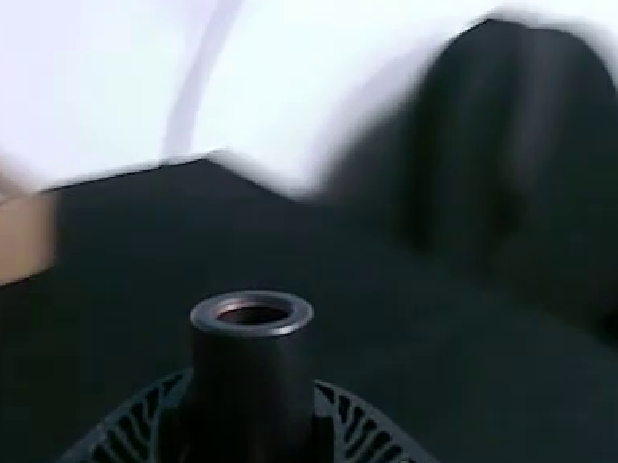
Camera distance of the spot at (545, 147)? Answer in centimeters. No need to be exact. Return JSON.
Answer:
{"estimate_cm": 77}
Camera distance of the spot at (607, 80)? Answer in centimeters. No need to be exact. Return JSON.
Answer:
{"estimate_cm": 85}
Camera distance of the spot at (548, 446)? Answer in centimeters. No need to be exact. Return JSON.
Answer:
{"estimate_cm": 34}
